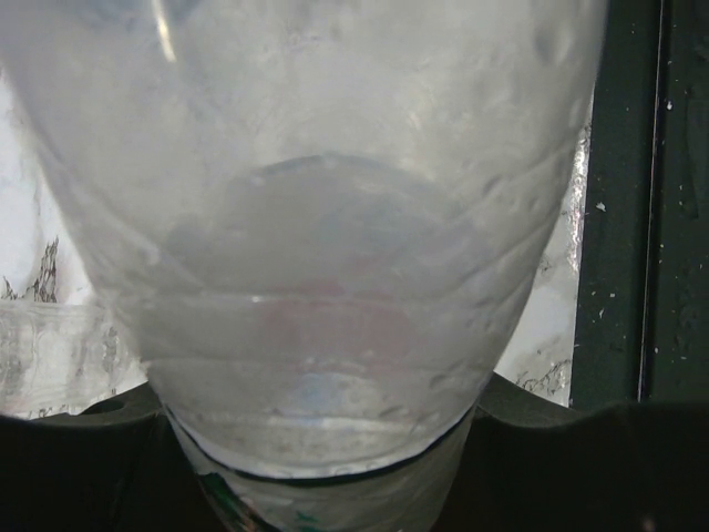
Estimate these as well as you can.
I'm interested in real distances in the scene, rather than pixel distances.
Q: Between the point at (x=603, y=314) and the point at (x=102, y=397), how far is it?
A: ~33.3 centimeters
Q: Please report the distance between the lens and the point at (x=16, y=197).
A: ~35.7 centimeters
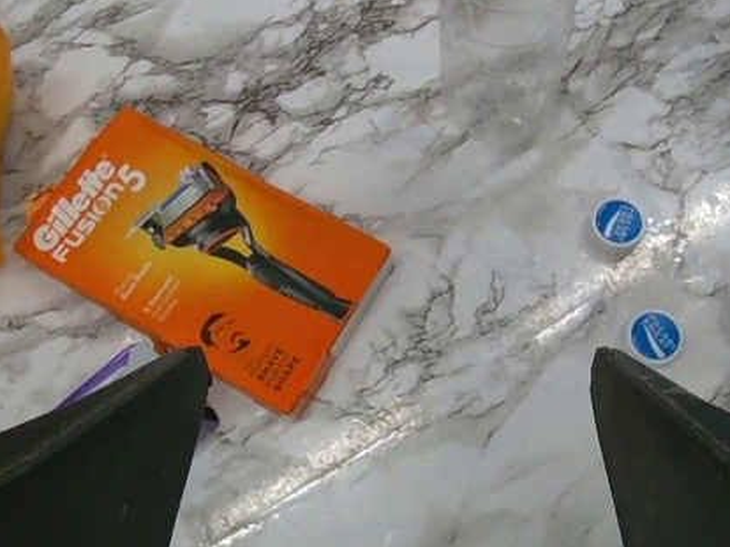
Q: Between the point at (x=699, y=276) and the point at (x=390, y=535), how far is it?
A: ~21.1 centimeters
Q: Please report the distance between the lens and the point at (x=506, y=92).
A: ~34.1 centimeters
